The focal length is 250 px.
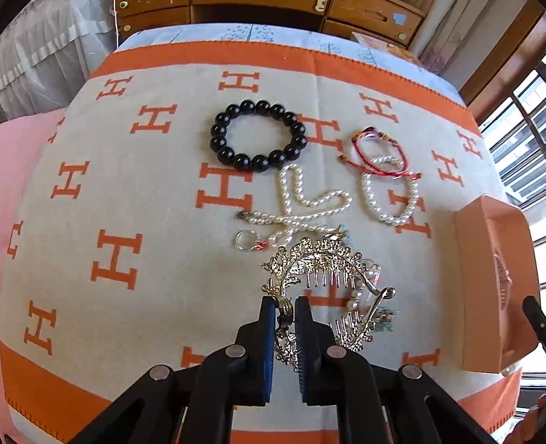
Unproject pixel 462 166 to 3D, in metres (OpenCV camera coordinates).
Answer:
(0.258, -0.083, 0.255)

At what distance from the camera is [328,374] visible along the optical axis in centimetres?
6.3

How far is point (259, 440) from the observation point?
0.413ft

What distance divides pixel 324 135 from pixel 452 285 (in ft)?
0.65

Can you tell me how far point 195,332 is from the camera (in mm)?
154

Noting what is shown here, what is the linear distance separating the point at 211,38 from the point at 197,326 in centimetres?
39.5

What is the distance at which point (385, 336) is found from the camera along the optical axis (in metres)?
0.17

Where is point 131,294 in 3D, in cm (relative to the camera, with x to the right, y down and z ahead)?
(-10.9, 5.3, 15.8)

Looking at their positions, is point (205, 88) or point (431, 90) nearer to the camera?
point (205, 88)

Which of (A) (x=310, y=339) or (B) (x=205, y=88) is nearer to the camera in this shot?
(A) (x=310, y=339)

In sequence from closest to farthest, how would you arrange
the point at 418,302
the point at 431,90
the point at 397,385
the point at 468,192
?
1. the point at 397,385
2. the point at 418,302
3. the point at 468,192
4. the point at 431,90

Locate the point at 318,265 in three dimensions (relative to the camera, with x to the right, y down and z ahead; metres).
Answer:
(0.025, 0.024, 0.132)

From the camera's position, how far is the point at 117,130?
21.4cm

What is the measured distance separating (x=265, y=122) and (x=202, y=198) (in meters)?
0.10

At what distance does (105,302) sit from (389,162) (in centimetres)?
29.5

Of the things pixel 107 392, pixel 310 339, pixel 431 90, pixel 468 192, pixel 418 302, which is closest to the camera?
pixel 310 339

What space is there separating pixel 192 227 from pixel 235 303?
0.07 metres

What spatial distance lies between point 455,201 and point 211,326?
28.5 cm

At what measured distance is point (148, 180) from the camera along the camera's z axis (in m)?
0.20

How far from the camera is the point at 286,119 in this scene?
0.738 feet

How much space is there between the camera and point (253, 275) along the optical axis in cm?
17.4

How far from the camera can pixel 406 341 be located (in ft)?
0.54

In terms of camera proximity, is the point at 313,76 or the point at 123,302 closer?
the point at 123,302
